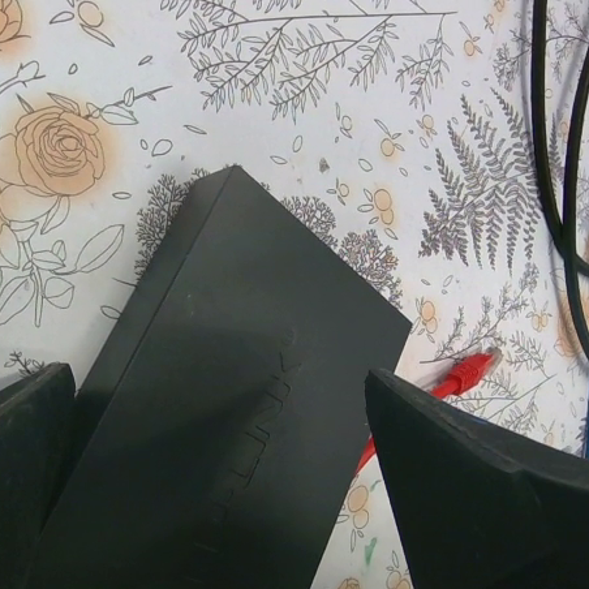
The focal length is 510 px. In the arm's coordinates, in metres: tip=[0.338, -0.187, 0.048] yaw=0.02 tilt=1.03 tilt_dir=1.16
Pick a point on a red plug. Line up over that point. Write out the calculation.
Red plug: at (469, 372)
Spot straight below the gripper: (216, 378)
Offset right in the picture ≈ 0.157 m
Offset up in the picture ≈ -0.006 m
Picture right, in the arm's axes = (cos(yaw), sin(yaw)) = (cos(0.02), sin(0.02)) = (1.000, 0.020)
Picture up, in the arm's axes = (-sin(yaw), cos(yaw)) = (-0.020, 1.000)
Move = offset right × picture right + offset up × picture up = 0.157 × (1.000, 0.020) + (-0.006) × (-0.020, 1.000) = (0.157, -0.003) m
New position = tip + move = (0.338, -0.187) + (0.157, -0.003) = (0.495, -0.190) m
Distance to move = √(0.157² + (-0.003)²) = 0.157 m
Lined up already (within 0.02 m)? 0.157 ≥ 0.02, so no
